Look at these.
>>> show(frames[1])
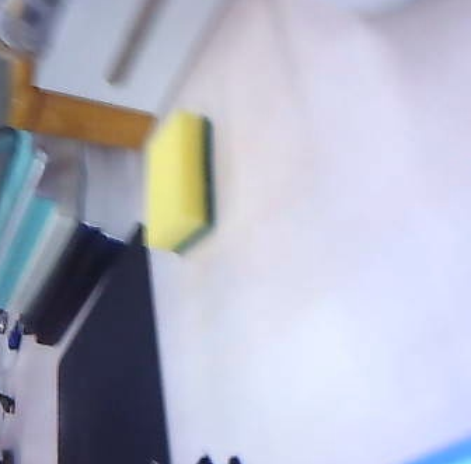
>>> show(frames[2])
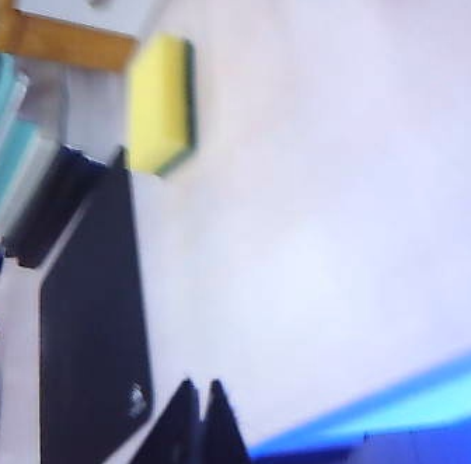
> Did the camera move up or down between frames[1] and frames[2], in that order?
Down.
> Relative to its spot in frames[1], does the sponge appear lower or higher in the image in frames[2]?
Higher.
